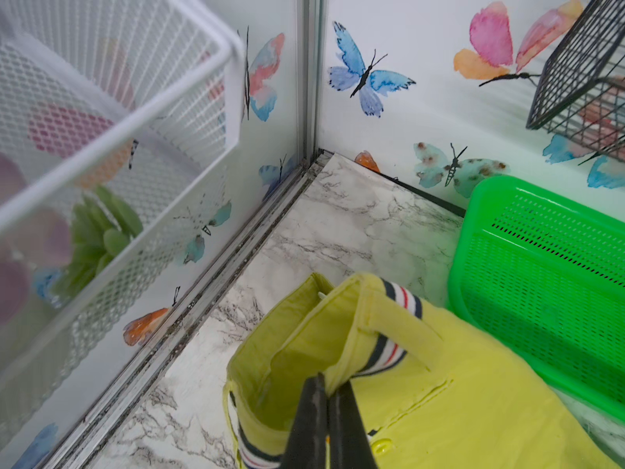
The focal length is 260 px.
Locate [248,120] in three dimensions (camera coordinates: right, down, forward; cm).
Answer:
(-9.1, -15.4, 38.6)

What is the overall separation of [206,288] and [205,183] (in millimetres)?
356

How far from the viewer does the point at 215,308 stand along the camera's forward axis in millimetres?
386

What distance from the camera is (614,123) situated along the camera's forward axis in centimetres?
30.7

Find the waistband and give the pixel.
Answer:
[388,353]

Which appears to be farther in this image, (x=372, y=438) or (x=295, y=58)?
(x=295, y=58)

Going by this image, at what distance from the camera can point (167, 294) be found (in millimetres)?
405

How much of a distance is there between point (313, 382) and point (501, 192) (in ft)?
1.509

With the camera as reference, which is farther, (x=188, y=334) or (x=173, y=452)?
(x=188, y=334)

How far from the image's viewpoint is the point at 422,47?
34.9cm

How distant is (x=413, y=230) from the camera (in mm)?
469

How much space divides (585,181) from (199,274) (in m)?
0.609

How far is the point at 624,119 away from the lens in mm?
301

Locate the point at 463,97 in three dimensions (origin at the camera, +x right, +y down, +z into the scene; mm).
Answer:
(215, -183, 370)

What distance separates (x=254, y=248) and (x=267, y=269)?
46mm

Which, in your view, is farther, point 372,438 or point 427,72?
point 427,72

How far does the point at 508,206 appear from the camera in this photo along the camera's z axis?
0.428m

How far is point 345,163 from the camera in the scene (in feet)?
1.741
